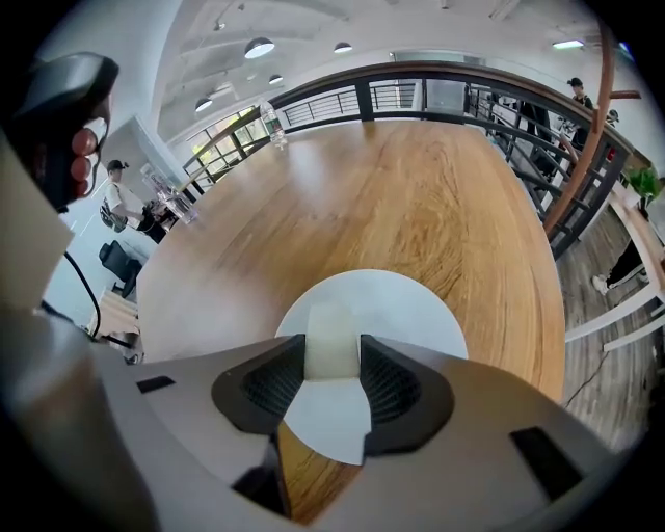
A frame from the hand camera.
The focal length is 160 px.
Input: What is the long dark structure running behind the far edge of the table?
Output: It is a railing.
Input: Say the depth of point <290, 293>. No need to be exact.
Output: 16 cm
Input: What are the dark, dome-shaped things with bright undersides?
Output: They are lamps hanging from the ceiling.
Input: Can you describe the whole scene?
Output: A gripper with black ridged fingers holds a pale block over a white round shape on a wooden table. Beyond the table are a dark railing, hanging ceiling lamps and a few people. A hand holding a dark device is visible on the left.
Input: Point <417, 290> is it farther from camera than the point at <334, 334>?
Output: yes
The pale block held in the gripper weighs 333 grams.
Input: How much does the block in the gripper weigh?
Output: 333 grams
